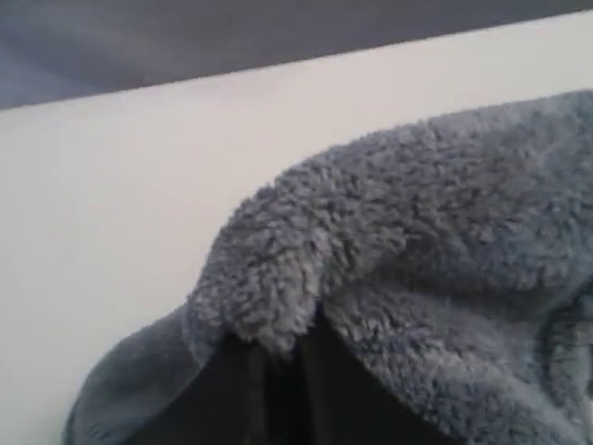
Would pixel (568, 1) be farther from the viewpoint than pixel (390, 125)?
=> Yes.
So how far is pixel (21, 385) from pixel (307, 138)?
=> 22.6 cm.
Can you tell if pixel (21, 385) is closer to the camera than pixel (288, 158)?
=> Yes.
